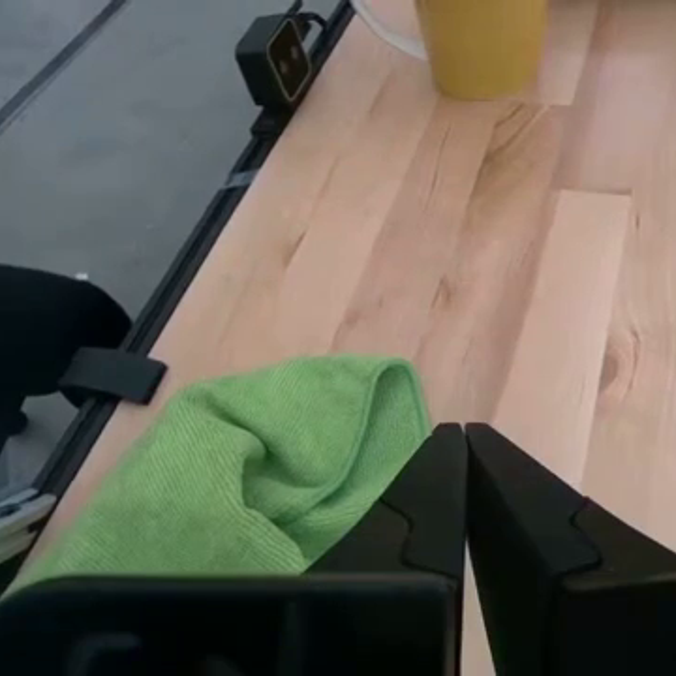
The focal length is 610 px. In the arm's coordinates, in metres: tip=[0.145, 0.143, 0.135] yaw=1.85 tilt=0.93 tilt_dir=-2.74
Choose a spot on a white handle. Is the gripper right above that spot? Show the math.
White handle: at (410, 46)
Going straight down, the gripper lands at: (500, 603)
Error right in the image: about -0.034 m
Error up in the image: about 0.352 m
Image right, in the arm's axes = (cos(yaw), sin(yaw)) = (cos(1.85), sin(1.85)) = (-0.276, 0.961)
Image up, in the arm's axes = (-sin(yaw), cos(yaw)) = (-0.961, -0.276)
Move = error right * image right + error up * image up = -0.034 * (-0.276, 0.961) + 0.352 * (-0.961, -0.276) = (-0.329, -0.130) m
Target = tip + move = (0.145, 0.143) + (-0.329, -0.130) = (-0.184, 0.013) m
Distance to move = sqrt((-0.329)^2 + (-0.130)^2) = 0.354 m
Lined up (within 0.02 m)? 0.354 >= 0.02, so no
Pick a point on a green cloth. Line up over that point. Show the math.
Green cloth: at (276, 447)
Going straight down, the gripper lands at: (500, 603)
Error right in the image: about -0.092 m
Error up in the image: about 0.062 m
Image right, in the arm's axes = (cos(yaw), sin(yaw)) = (cos(1.85), sin(1.85)) = (-0.276, 0.961)
Image up, in the arm's axes = (-sin(yaw), cos(yaw)) = (-0.961, -0.276)
Move = error right * image right + error up * image up = -0.092 * (-0.276, 0.961) + 0.062 * (-0.961, -0.276) = (-0.034, -0.106) m
Target = tip + move = (0.145, 0.143) + (-0.034, -0.106) = (0.111, 0.037) m
Distance to move = sqrt((-0.034)^2 + (-0.106)^2) = 0.111 m
Lined up before moving (within 0.02 m)? 0.111 >= 0.02, so no
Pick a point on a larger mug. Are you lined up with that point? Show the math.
Larger mug: at (481, 49)
Going straight down, the gripper lands at: (500, 603)
Error right in the image: about 0.013 m (measured parallel to the ground, though from here the point appears left of the landing spot)
Error up in the image: about 0.325 m
Image right, in the arm's axes = (cos(yaw), sin(yaw)) = (cos(1.85), sin(1.85)) = (-0.276, 0.961)
Image up, in the arm's axes = (-sin(yaw), cos(yaw)) = (-0.961, -0.276)
Move = error right * image right + error up * image up = 0.013 * (-0.276, 0.961) + 0.325 * (-0.961, -0.276) = (-0.316, -0.077) m
Target = tip + move = (0.145, 0.143) + (-0.316, -0.077) = (-0.171, 0.066) m
Distance to move = sqrt((-0.316)^2 + (-0.077)^2) = 0.325 m
Lined up (within 0.02 m)? 0.325 >= 0.02, so no
